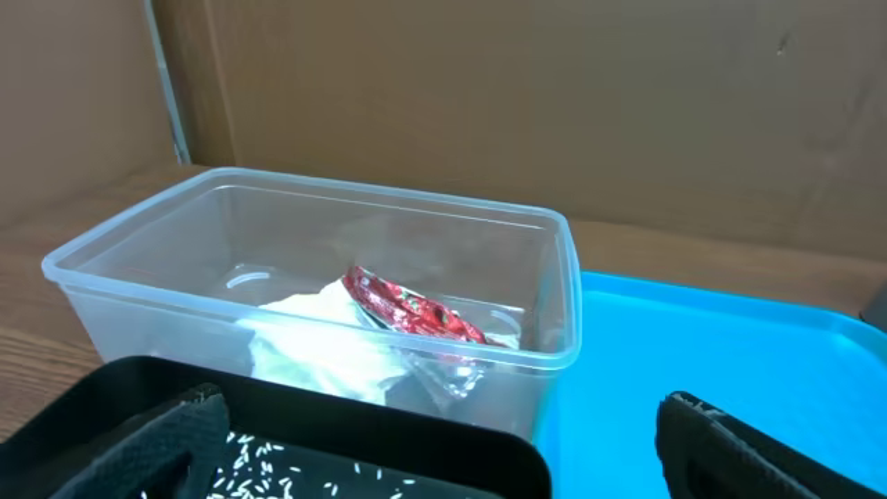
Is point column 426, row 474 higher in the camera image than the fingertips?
No.

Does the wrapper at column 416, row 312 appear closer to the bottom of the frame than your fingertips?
No.

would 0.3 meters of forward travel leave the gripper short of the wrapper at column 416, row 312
No.

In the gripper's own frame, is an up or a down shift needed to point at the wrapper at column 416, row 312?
Down.

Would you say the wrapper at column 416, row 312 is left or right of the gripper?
Left.

